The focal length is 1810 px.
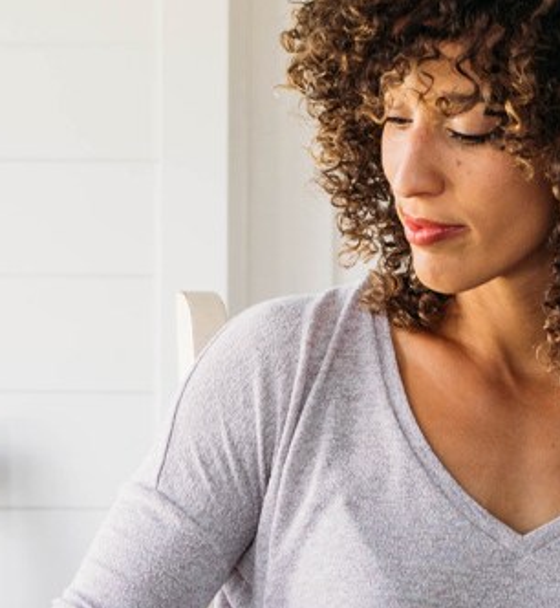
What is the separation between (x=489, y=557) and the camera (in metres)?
1.32

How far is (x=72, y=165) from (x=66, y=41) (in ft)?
0.53

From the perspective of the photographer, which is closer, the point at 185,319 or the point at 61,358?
the point at 185,319

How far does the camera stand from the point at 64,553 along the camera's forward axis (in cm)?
235

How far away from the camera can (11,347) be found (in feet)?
7.77

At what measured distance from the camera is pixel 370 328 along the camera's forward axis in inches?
58.4

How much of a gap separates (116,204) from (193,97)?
0.56 ft

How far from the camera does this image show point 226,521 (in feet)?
4.53

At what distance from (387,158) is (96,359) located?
1.02 metres

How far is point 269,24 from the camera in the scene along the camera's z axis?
246cm

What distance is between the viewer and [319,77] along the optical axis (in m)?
1.54

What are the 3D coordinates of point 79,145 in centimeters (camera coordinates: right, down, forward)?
(-26, -21, 237)

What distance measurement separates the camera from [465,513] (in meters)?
1.34

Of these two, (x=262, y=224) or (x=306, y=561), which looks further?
(x=262, y=224)

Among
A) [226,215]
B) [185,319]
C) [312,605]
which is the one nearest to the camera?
[312,605]

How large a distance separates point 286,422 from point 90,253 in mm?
1004

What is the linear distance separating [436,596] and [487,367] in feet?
0.77

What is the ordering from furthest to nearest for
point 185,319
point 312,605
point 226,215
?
1. point 226,215
2. point 185,319
3. point 312,605

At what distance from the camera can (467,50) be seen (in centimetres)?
140

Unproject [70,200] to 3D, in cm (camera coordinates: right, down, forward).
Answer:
(-27, -14, 237)

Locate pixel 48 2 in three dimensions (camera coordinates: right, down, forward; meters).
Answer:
(-0.30, -0.39, 2.37)

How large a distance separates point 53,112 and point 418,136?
1064 millimetres

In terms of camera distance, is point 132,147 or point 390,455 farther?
point 132,147
